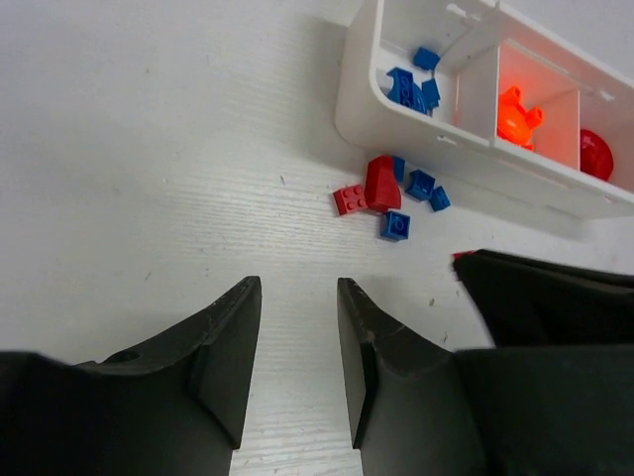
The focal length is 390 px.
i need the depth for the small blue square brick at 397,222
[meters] Roughly 0.253 m from the viewpoint.
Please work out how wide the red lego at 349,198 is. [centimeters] Maybe 1.8 cm.
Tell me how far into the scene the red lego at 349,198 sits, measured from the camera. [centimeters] The red lego at 349,198 sits about 23.8 cm away.
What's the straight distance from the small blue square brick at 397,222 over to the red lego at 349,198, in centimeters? Estimated: 3.8 cm.
